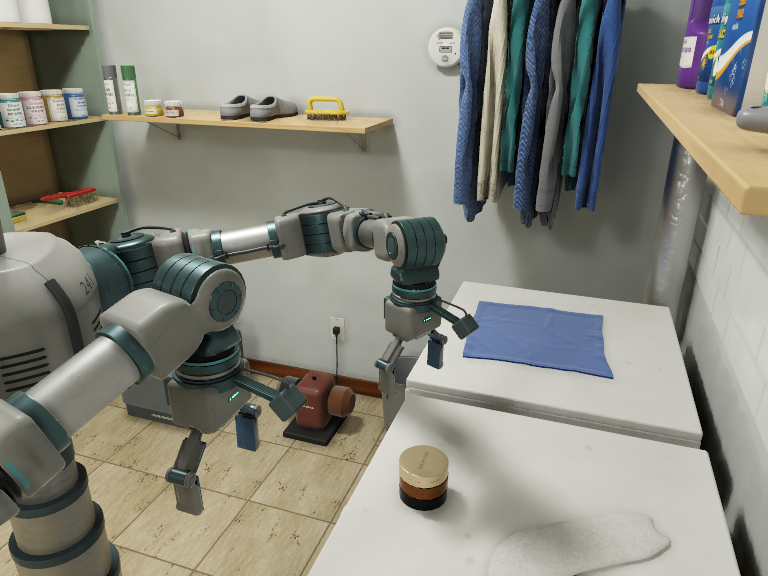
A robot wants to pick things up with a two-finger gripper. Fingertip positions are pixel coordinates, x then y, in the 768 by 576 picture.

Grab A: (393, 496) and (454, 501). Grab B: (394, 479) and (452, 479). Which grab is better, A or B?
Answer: B

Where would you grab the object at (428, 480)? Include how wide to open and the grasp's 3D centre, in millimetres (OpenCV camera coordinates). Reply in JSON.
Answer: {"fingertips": [[394, 474], [452, 478]], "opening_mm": 90, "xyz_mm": [61, 292, 906]}

